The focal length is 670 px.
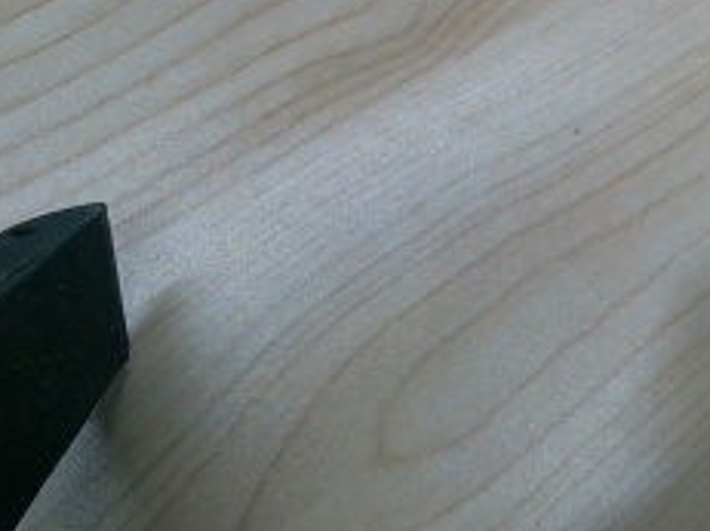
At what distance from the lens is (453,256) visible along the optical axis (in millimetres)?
101

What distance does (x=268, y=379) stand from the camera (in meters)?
0.096

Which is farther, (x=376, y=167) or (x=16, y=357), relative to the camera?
(x=376, y=167)

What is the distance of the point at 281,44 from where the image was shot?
0.116 m

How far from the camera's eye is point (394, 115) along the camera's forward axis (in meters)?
0.110

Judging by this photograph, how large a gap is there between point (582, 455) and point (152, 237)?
7.0 centimetres

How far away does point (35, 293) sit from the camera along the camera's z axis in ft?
0.227

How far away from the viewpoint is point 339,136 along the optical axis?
109 mm

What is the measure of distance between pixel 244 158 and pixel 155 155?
1.5 centimetres

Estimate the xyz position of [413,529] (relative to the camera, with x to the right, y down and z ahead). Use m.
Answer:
(0.008, 0.034, 0.088)

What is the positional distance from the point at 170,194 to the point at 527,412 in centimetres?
6.3

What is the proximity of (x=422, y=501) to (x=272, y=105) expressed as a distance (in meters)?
0.066

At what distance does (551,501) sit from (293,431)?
0.036 metres

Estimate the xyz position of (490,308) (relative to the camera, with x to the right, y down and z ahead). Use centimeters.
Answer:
(2.0, 0.6, 9.8)

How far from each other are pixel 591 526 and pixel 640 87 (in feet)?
0.232

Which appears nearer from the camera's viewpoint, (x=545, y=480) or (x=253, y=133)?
(x=545, y=480)

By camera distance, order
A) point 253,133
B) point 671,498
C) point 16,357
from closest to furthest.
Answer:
point 16,357 → point 671,498 → point 253,133

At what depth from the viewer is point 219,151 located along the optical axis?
109mm

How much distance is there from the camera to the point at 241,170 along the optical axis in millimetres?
108

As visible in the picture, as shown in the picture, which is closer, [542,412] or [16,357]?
[16,357]

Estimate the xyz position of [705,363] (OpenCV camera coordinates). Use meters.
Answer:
(0.050, 0.014, 0.093)

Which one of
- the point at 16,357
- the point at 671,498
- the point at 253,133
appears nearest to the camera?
the point at 16,357

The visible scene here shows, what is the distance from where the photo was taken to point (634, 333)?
9.5 centimetres
